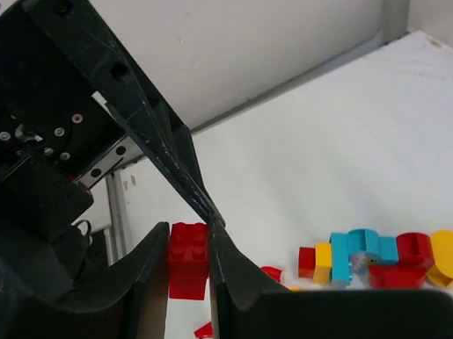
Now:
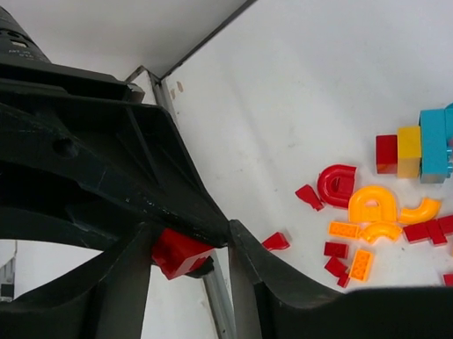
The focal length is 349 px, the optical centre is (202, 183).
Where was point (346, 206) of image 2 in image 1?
hidden
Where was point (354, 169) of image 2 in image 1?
[280, 271]
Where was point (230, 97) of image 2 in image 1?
[180, 198]
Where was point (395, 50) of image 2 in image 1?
[312, 187]
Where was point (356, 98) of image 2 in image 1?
[283, 217]
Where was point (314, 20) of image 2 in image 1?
[254, 153]
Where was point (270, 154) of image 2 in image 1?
hidden
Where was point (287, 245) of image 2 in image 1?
hidden
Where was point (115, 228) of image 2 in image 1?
moved
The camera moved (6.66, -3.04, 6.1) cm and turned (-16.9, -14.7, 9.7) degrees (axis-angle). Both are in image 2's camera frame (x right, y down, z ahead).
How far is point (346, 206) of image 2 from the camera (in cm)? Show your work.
Same point in image 1: hidden, so can't triangulate
Estimated depth: about 39.3 cm
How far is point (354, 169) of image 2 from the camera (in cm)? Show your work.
Same point in image 1: (280, 271)
Lens distortion: small
With the camera's turn undone = (280, 271) rotated by (16.9, 14.7, -9.7) degrees = (385, 146)
Parallax in x = 385 - 354 = 31 px
Pixels from centre = 385 - 202 = 183 px
Depth = (focal length * move right - pixels from centre * move ahead) / parallax = (349 * 6.66 - 183 * 6.1) / 31 = (2324.34 - 1116.3) / 31 = 1208.04 / 31 = 39.0 cm
